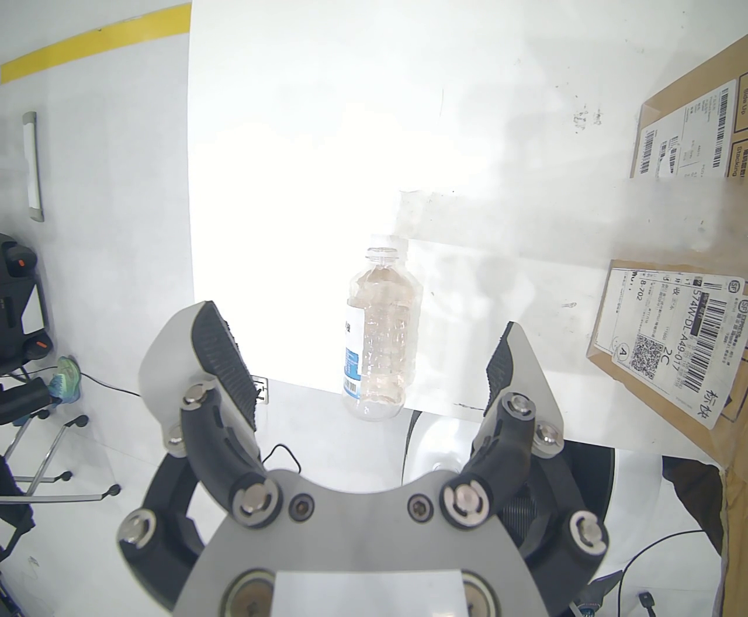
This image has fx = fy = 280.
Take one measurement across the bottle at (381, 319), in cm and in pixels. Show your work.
Actual span: about 18.0 cm
Edge pixels: (373, 420), (389, 237)
Apparent span = sqrt((389 - 373)^2 + (420 - 237)^2) = 184 px
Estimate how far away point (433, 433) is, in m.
0.65
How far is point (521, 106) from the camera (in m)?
0.24
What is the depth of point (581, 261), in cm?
25.4
